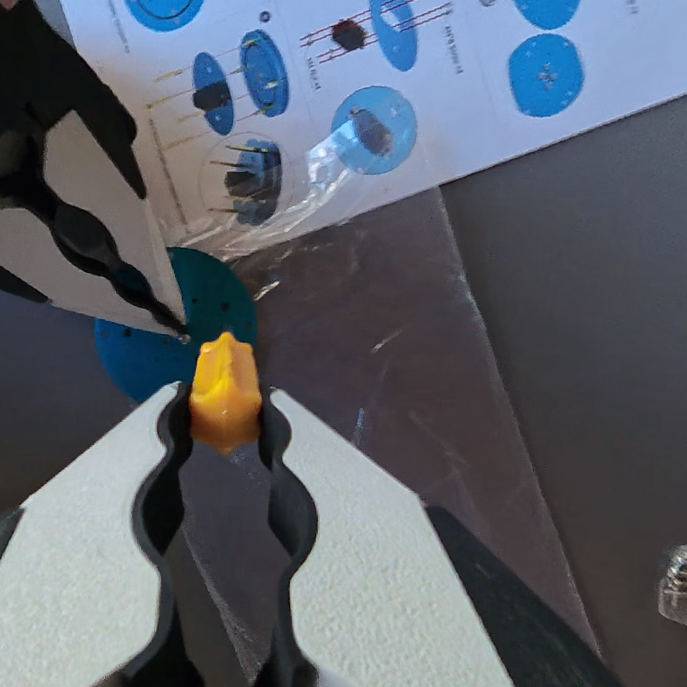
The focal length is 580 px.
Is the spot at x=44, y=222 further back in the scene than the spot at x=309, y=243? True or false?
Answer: False
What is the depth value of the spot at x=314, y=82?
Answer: 30.7 cm
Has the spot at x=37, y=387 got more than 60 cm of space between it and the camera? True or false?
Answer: False
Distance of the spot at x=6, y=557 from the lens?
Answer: 7.2 cm
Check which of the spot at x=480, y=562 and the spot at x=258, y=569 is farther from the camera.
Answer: The spot at x=258, y=569
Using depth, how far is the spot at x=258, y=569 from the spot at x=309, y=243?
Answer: 16.6 cm
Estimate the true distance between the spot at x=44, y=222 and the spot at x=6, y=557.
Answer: 18.0 cm
